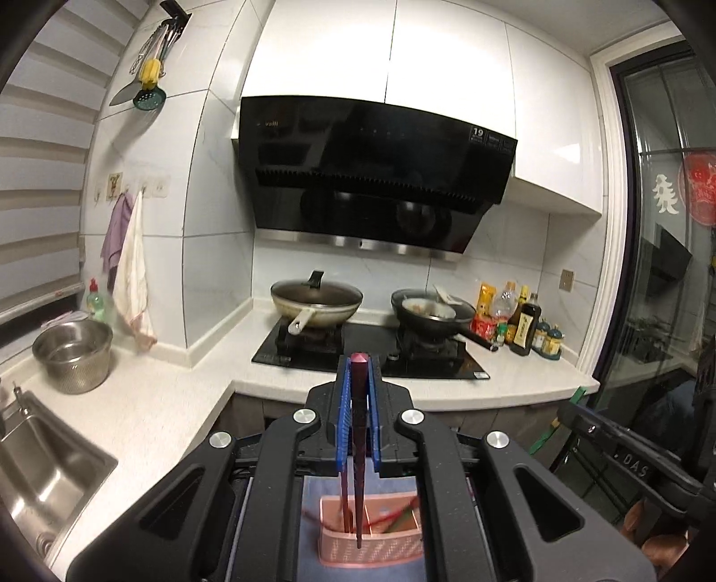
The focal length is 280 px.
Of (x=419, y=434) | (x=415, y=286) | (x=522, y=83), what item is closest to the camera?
(x=419, y=434)

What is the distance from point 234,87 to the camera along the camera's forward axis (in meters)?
0.61

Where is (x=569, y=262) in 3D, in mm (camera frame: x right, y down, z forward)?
(995, -135, 1015)

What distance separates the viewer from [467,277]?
48.29 inches

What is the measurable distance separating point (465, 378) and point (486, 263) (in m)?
0.65

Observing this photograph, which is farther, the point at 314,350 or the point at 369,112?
the point at 314,350

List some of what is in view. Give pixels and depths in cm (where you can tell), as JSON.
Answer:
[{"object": "white counter", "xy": [179, 403], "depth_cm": 49.2}, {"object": "dark red chopstick", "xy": [357, 448]}, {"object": "steel bowl", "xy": [74, 354]}, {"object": "pink perforated utensil basket", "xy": [372, 549]}, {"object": "steel sink", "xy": [40, 475]}]

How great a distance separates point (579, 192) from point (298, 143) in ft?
3.40

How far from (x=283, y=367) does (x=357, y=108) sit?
77.9cm

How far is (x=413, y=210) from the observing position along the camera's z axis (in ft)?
3.26

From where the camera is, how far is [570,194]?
2.487 feet

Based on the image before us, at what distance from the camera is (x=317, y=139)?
0.73 m

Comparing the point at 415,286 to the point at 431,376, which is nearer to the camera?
the point at 431,376

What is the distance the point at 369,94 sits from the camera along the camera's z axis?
67.1 centimetres

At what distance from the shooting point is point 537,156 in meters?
0.73

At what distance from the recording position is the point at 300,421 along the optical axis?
0.08 m

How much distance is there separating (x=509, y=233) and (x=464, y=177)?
1.908 ft

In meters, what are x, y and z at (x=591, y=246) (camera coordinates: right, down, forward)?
(1.014, -0.192, 0.868)
